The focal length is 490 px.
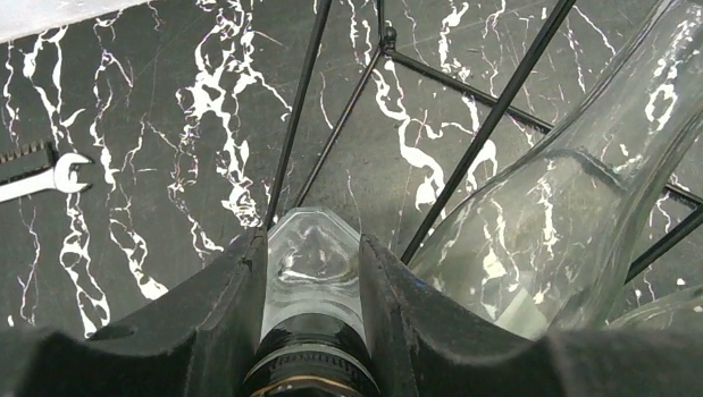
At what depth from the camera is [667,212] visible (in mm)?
335

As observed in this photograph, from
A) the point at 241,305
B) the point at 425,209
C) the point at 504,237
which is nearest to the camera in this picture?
the point at 241,305

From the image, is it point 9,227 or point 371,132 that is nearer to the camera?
point 371,132

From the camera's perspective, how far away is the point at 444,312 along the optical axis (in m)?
0.087

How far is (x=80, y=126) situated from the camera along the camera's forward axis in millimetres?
384

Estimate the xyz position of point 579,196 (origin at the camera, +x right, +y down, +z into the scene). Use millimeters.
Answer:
(82, -1, 182)

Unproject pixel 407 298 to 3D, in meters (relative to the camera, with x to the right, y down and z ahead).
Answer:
(0.010, 0.018, 0.092)

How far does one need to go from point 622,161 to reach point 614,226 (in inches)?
0.96

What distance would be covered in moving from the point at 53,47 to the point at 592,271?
0.424 m

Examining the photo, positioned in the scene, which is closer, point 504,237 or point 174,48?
point 504,237

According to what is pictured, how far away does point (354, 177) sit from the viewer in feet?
1.176

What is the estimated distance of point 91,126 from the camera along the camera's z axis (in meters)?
0.383

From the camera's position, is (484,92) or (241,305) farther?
(484,92)

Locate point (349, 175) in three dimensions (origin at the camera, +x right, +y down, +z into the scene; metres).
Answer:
(-0.002, -0.017, 0.359)

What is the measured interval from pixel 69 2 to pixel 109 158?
0.128m

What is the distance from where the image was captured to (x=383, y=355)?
8.6 centimetres

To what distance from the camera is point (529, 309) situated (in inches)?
7.59

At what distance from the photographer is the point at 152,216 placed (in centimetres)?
37.3

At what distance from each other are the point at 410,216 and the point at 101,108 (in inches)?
10.25

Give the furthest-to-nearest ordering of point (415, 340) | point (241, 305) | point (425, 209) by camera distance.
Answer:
point (425, 209) > point (241, 305) > point (415, 340)

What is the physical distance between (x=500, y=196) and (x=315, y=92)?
19.9 centimetres

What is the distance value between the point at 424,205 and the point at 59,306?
29.5 centimetres

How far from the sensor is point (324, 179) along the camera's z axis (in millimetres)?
361
